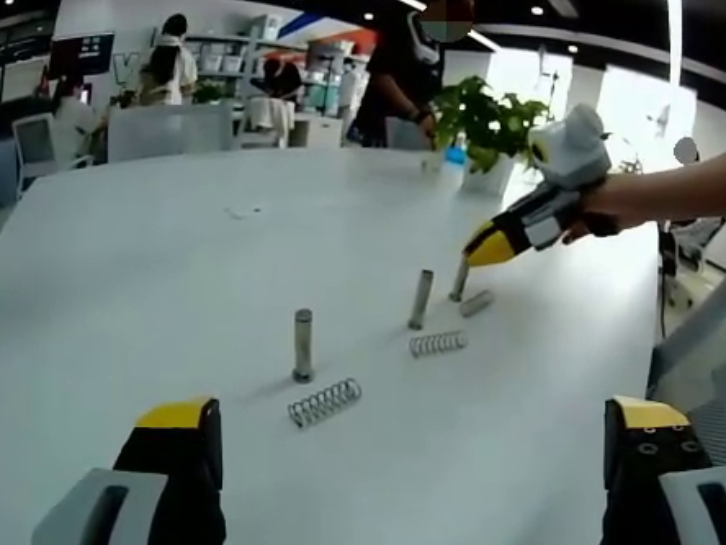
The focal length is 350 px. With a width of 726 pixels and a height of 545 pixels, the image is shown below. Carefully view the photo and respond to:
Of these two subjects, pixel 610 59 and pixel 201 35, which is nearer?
pixel 610 59

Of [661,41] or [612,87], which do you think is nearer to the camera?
[661,41]

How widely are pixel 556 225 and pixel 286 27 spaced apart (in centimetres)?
536.7

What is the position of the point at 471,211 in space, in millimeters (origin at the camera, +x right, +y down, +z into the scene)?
(237, -132, 721)

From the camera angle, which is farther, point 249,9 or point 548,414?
point 249,9

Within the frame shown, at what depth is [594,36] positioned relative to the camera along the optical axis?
98.02 inches

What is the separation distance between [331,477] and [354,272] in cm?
26.1

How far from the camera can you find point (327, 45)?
337.2 centimetres

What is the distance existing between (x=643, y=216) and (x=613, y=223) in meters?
0.038

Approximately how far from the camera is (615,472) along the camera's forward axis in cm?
6.2

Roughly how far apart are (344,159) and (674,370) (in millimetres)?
1062

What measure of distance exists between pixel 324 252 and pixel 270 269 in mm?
83

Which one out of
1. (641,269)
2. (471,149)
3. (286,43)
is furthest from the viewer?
(286,43)

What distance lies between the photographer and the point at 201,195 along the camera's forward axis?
60.5cm

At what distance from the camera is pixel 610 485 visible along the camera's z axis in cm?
6.2

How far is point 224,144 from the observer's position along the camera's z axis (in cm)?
107.5

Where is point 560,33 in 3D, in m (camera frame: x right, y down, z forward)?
(2.204, -2.768, 2.804)

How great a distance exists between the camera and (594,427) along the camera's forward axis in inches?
8.34

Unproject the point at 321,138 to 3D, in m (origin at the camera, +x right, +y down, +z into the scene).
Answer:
(-0.419, -1.273, 3.125)

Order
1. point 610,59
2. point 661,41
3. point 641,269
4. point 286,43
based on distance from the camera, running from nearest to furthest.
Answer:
point 641,269, point 661,41, point 610,59, point 286,43

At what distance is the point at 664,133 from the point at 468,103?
3.528 metres

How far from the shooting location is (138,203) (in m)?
0.532

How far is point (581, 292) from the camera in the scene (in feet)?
1.407
